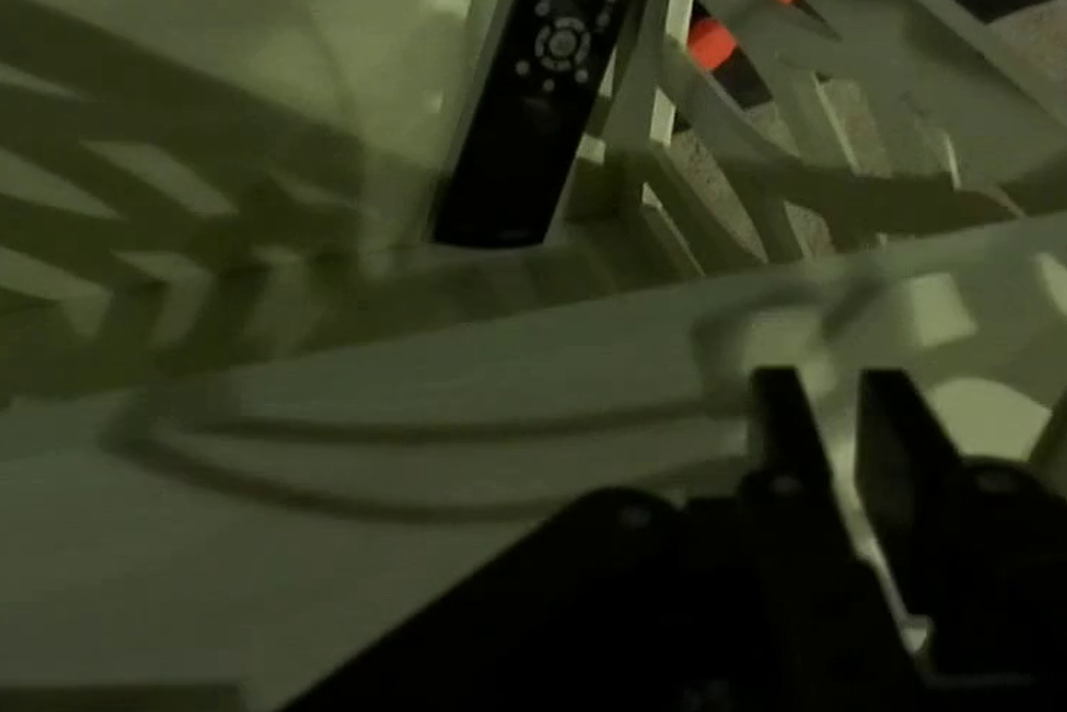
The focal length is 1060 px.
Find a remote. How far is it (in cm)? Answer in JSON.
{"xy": [563, 22], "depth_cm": 48.5}
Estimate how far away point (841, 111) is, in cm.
40.7
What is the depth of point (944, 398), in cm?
26.6
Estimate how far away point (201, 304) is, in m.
0.522
